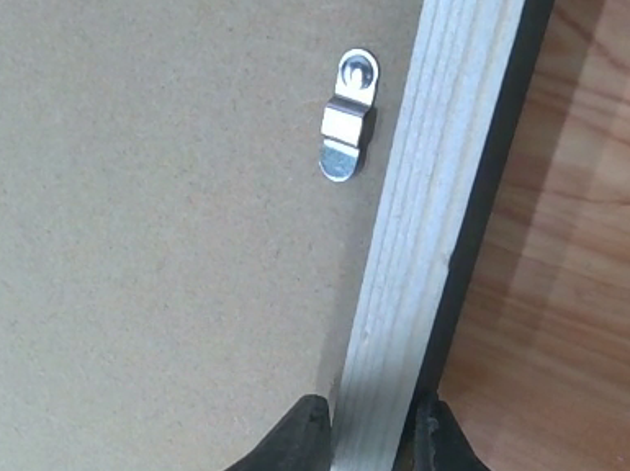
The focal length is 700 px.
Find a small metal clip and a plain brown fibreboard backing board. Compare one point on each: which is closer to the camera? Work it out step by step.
Small metal clip: at (355, 79), depth ≈ 13.0 cm
Plain brown fibreboard backing board: at (38, 239), depth ≈ 18.4 cm
Comparison: 13.0 < 18.4
Closer to the camera: small metal clip
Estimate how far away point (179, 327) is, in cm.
17.6
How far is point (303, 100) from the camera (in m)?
0.137
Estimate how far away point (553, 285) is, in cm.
13.5
